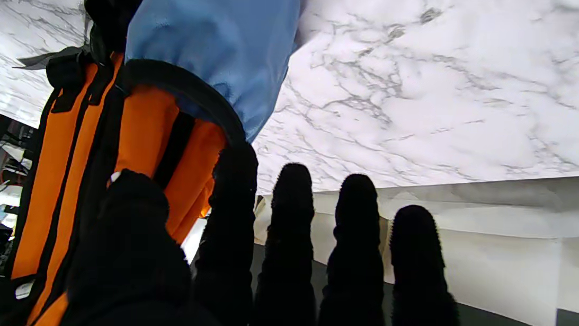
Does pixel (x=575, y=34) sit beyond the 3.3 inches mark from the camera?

yes

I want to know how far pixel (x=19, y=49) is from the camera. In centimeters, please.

40 centimeters

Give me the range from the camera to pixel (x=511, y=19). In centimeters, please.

20 centimeters

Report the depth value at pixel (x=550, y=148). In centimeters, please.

30 centimeters

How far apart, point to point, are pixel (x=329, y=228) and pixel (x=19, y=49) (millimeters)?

731 millimeters

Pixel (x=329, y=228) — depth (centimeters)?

81 centimeters

